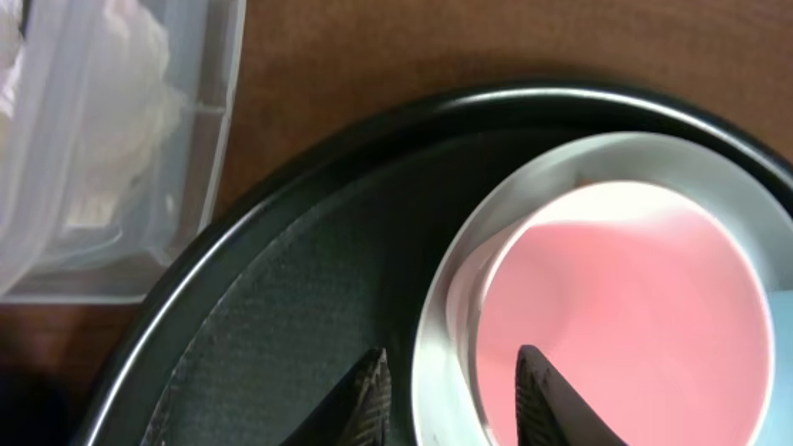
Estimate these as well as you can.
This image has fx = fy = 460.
Q: If the robot grabbed at the view's centre and missed the pink cup at column 615, row 282, on which side of the pink cup at column 615, row 282 did that attempt land, right or left?
A: left
Q: If you pull the pink cup at column 615, row 282 toward the centre of the photo, on which side of it are you, left or right?
A: left
